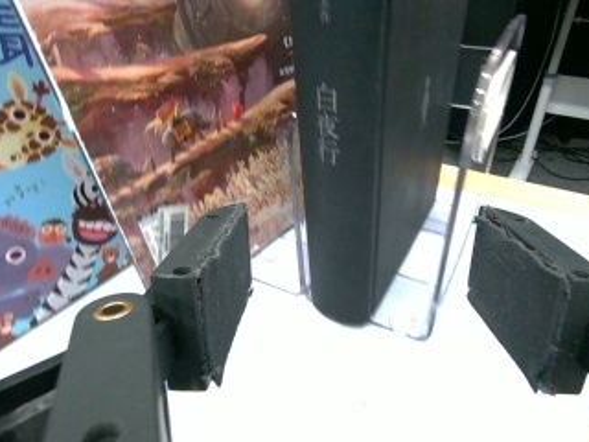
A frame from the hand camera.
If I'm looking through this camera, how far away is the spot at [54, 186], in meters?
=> It's 0.240 m away.
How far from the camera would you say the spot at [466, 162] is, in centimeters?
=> 15.6 cm or so.
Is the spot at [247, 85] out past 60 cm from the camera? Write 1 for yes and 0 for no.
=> 0
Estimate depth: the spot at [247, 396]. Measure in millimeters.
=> Depth: 202 mm.
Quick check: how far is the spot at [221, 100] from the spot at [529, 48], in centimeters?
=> Somewhere around 160.8 cm.
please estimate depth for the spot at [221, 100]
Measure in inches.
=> I'd estimate 9.4 in.
